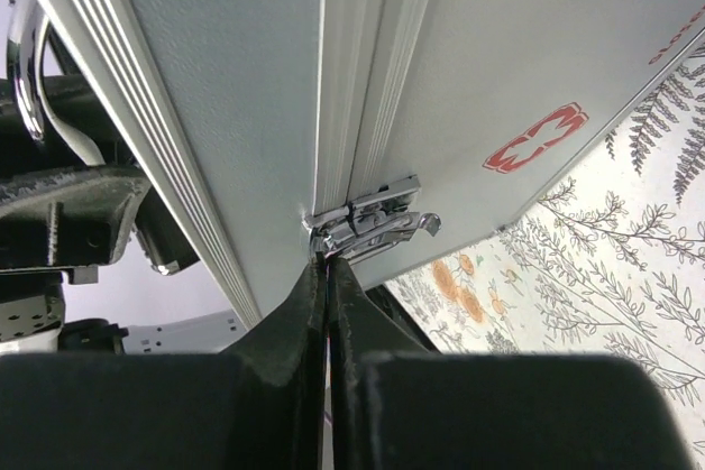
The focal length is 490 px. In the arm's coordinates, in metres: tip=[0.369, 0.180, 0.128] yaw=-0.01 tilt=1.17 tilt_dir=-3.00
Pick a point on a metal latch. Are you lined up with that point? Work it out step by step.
Metal latch: pixel (356, 231)
Where the gripper would land if lowered vertically: (651, 136)
Offset right in the picture ~ -0.001 m
Offset up in the picture ~ 0.014 m, after correcting for the viewing angle (in raw pixels, the point is below the landing spot)
Picture right, in the arm's axes = (cos(yaw), sin(yaw)) = (cos(-0.01), sin(-0.01)) = (1.000, -0.010)
Picture up, in the arm's axes = (-sin(yaw), cos(yaw)) = (0.010, 1.000)
Move = offset right * picture right + offset up * picture up = -0.001 * (1.000, -0.010) + 0.014 * (0.010, 1.000) = (-0.001, 0.014) m
Goal = tip + move = (0.369, 0.180) + (-0.001, 0.014) = (0.368, 0.194) m
Length of the move = sqrt((-0.001)**2 + 0.014**2) = 0.014 m
Lined up (within 0.02 m)? 0.014 < 0.02, so yes
